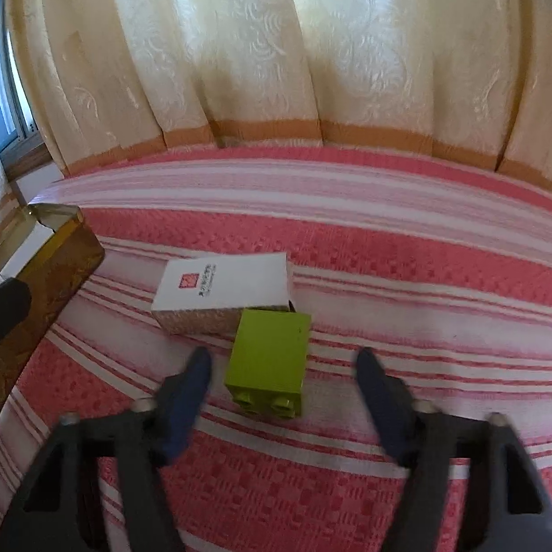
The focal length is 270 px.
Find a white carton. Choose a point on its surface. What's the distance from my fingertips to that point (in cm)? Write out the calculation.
Where the fingertips would meet: pixel (284, 355), depth ≈ 12.9 cm
White carton: pixel (201, 296), depth ≈ 14.0 cm
Forward = object depth − fingertip depth = 14.0 − 12.9 = 1.1 cm
Right of the fingertips ≈ -4.4 cm
Down from the fingertips ≈ -2.8 cm
Distance = √(forward² + right² + down²) = √(1.1² + (-4.4)² + (-2.8)²) = 5.3 cm
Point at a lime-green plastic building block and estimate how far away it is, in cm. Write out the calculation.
Position in the image: (268, 360)
Edge pixels: (230, 358), (305, 366)
Span in pixels = √((305 − 230)² + (366 − 358)²) = 75 px
True span ≈ 3.1 cm
Distance from the camera = focal length × true span ÷ span in pixels = 270 × 3.1 ÷ 75 = 11.2 cm
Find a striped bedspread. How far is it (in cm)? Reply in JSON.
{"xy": [487, 290], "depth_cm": 15.3}
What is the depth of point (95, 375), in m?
0.136
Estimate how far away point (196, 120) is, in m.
0.330
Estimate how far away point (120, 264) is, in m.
0.205
